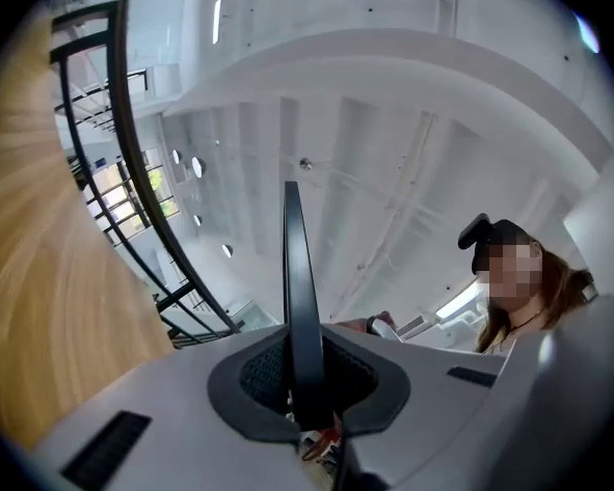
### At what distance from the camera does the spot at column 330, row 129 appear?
about 248.9cm

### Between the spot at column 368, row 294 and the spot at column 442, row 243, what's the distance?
about 223.8cm

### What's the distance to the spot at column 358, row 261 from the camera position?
about 357.0cm

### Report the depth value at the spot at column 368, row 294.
about 385.7cm

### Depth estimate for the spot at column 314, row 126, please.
about 266.1cm

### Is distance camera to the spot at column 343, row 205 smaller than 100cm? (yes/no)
no

